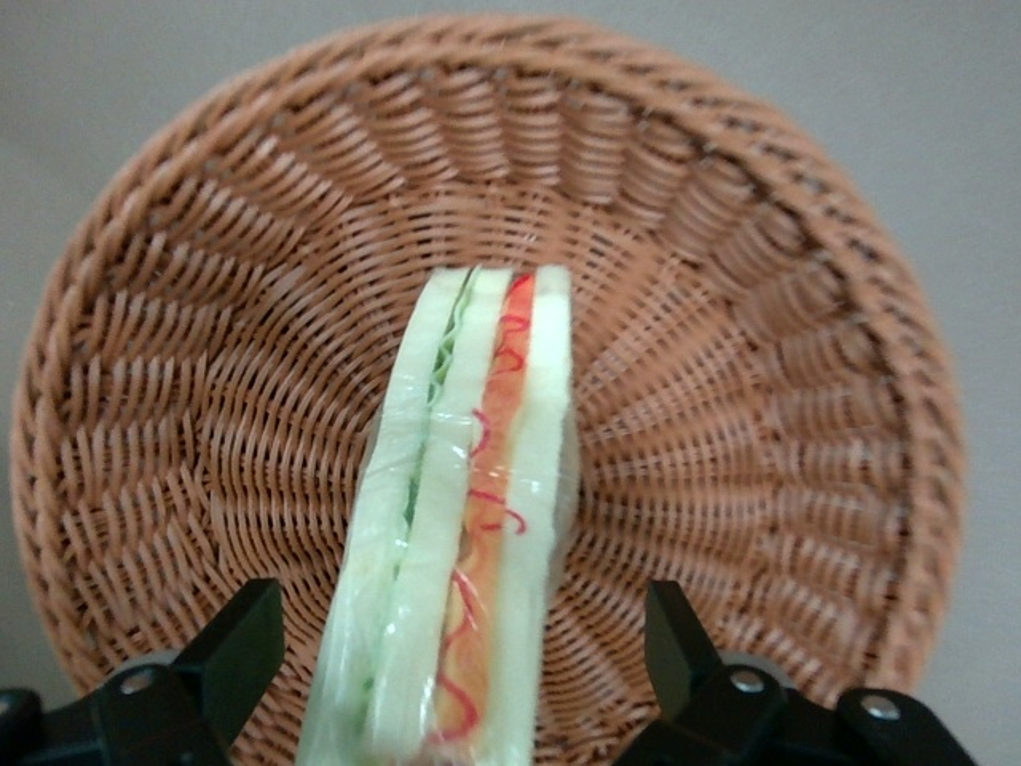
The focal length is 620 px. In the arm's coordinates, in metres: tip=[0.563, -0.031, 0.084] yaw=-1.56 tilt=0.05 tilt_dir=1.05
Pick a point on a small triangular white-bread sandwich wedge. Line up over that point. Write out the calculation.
Small triangular white-bread sandwich wedge: pixel (463, 544)
Spot straight below the gripper: (469, 589)
Error right in the image ≈ 0.001 m
Error up in the image ≈ 0.021 m
Image right, in the arm's axes = (cos(yaw), sin(yaw)) = (cos(-1.56), sin(-1.56)) = (0.011, -1.000)
Image up, in the arm's axes = (-sin(yaw), cos(yaw)) = (1.000, 0.011)
Move = error right × image right + error up × image up = 0.001 × (0.011, -1.000) + 0.021 × (1.000, 0.011) = (0.021, -0.001) m
Target = tip + move = (0.563, -0.031) + (0.021, -0.001) = (0.584, -0.032) m
Length of the move = √(0.021² + (-0.001)²) = 0.021 m
Already lined up (within 0.02 m)? 0.021 ≥ 0.02, so no
